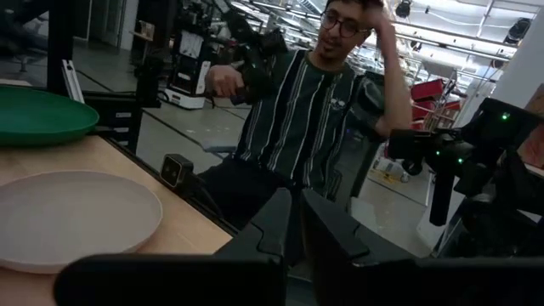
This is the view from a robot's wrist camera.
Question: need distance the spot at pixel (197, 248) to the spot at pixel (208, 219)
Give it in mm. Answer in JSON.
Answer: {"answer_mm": 71}

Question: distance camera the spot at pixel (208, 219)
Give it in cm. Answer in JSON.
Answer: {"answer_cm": 42.4}

